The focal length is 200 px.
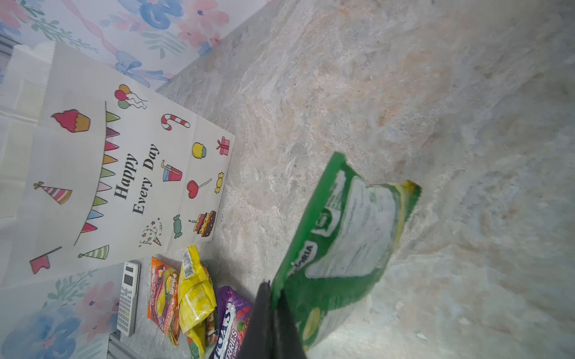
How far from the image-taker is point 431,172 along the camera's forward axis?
0.747 feet

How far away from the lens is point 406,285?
8.90 inches

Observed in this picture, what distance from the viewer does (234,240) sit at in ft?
1.252

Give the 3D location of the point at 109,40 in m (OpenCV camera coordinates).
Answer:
(-0.432, -0.339, 0.524)

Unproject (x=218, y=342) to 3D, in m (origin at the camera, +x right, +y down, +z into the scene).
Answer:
(-0.092, 0.248, 0.327)

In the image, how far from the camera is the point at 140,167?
25.6 cm

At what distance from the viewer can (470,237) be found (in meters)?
0.203

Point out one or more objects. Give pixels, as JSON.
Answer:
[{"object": "green packet", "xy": [342, 236]}]

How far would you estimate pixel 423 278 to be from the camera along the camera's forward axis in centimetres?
21.9

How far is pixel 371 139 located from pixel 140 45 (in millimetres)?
628

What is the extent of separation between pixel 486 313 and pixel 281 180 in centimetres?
26.8

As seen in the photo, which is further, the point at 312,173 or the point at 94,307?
the point at 94,307

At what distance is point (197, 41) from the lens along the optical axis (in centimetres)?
53.4

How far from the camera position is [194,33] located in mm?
512

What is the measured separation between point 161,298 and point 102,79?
0.409m

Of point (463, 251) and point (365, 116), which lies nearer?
point (463, 251)

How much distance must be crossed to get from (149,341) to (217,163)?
0.459 metres

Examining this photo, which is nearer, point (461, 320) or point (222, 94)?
point (461, 320)
